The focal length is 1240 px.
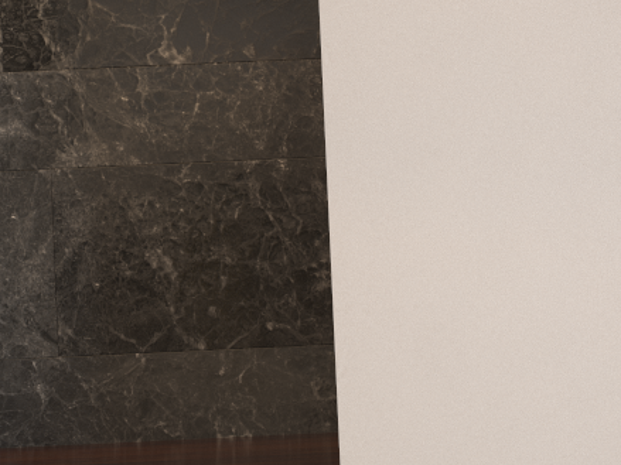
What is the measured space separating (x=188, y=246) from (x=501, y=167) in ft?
3.36

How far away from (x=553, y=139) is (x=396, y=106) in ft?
0.38

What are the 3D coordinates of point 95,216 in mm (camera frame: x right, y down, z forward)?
(-318, -24, 1867)

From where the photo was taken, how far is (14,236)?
1.87m

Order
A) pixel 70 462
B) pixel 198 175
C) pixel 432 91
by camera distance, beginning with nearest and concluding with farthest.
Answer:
pixel 432 91 < pixel 70 462 < pixel 198 175

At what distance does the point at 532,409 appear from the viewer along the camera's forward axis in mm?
894

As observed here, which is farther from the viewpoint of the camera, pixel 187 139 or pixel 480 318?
pixel 187 139

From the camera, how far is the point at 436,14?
888mm

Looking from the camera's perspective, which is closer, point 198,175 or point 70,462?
point 70,462

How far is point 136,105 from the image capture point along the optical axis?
6.11 feet

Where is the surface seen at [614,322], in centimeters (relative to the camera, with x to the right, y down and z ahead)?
(22, 7, 90)

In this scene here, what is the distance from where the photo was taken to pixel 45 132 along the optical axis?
1.87m

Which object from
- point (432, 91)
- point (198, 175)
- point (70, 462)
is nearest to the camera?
point (432, 91)

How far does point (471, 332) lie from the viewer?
0.89m

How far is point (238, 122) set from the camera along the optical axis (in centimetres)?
186

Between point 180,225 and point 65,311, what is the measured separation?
0.21 meters

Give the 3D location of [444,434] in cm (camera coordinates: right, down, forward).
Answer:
(10, 14, 89)

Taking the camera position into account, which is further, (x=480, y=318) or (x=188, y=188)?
(x=188, y=188)

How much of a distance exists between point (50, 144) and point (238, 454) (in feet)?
1.77

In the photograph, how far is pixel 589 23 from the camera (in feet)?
2.93

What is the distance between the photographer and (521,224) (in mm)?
892

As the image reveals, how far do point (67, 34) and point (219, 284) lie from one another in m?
0.44

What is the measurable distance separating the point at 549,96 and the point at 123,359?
1.11m
